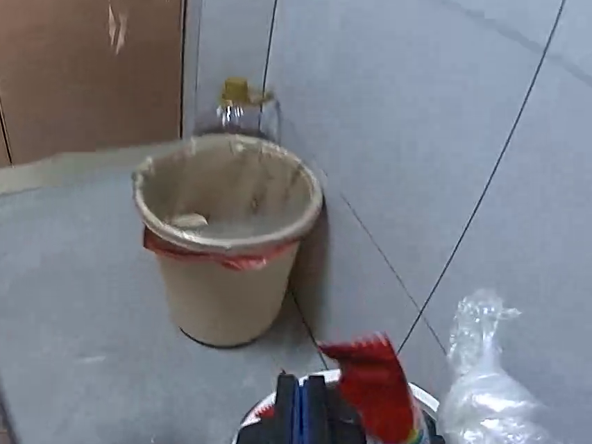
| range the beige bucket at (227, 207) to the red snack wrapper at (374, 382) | 670 mm |
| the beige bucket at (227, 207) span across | 247 mm |
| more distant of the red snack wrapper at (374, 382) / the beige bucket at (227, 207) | the beige bucket |
